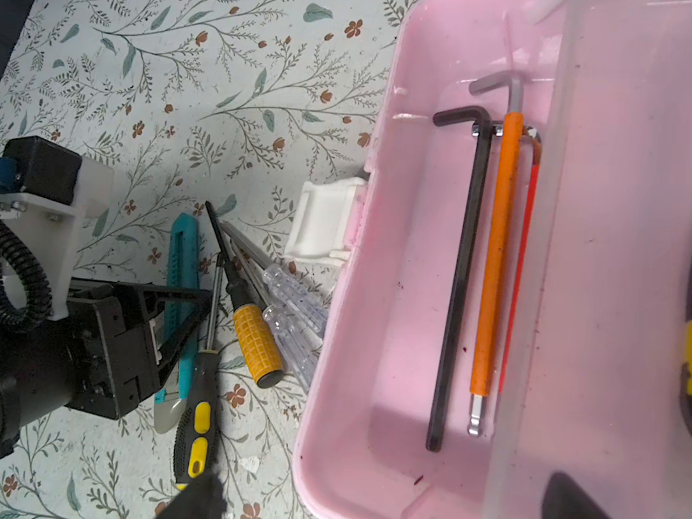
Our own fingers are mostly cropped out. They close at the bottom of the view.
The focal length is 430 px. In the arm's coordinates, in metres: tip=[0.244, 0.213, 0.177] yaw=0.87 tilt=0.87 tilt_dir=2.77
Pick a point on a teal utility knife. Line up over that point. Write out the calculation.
Teal utility knife: pixel (176, 250)
Going straight down, the gripper lands at: (484, 449)
Offset right in the picture ~ -0.230 m
Offset up in the picture ~ 0.134 m
Picture right, in the arm's axes = (cos(yaw), sin(yaw)) = (cos(0.87), sin(0.87)) = (0.645, 0.764)
Picture up, in the arm's axes = (-sin(yaw), cos(yaw)) = (-0.764, 0.645)
Move = offset right * picture right + offset up * picture up = -0.230 * (0.645, 0.764) + 0.134 * (-0.764, 0.645) = (-0.251, -0.089) m
Target = tip + move = (0.244, 0.213) + (-0.251, -0.089) = (-0.007, 0.124) m
Distance to move = sqrt((-0.251)**2 + (-0.089)**2) = 0.266 m
Lined up already (within 0.02 m)? 0.266 >= 0.02, so no
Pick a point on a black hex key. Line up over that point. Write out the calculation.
Black hex key: pixel (460, 290)
Going straight down, the gripper lands at: (484, 449)
Offset right in the picture ~ -0.006 m
Offset up in the picture ~ 0.083 m
Picture right, in the arm's axes = (cos(yaw), sin(yaw)) = (cos(0.87), sin(0.87)) = (0.645, 0.764)
Picture up, in the arm's axes = (-sin(yaw), cos(yaw)) = (-0.764, 0.645)
Move = offset right * picture right + offset up * picture up = -0.006 * (0.645, 0.764) + 0.083 * (-0.764, 0.645) = (-0.067, 0.049) m
Target = tip + move = (0.244, 0.213) + (-0.067, 0.049) = (0.177, 0.262) m
Distance to move = sqrt((-0.067)**2 + 0.049**2) = 0.083 m
Lined up already (within 0.02 m)? 0.083 >= 0.02, so no
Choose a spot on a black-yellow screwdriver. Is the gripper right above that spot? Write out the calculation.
Black-yellow screwdriver: pixel (198, 416)
Going straight down, the gripper lands at: (484, 449)
Offset right in the picture ~ -0.187 m
Offset up in the picture ~ 0.017 m
Picture right, in the arm's axes = (cos(yaw), sin(yaw)) = (cos(0.87), sin(0.87)) = (0.645, 0.764)
Picture up, in the arm's axes = (-sin(yaw), cos(yaw)) = (-0.764, 0.645)
Move = offset right * picture right + offset up * picture up = -0.187 * (0.645, 0.764) + 0.017 * (-0.764, 0.645) = (-0.134, -0.132) m
Target = tip + move = (0.244, 0.213) + (-0.134, -0.132) = (0.110, 0.081) m
Distance to move = sqrt((-0.134)**2 + (-0.132)**2) = 0.188 m
Lined up (within 0.02 m)? 0.188 >= 0.02, so no
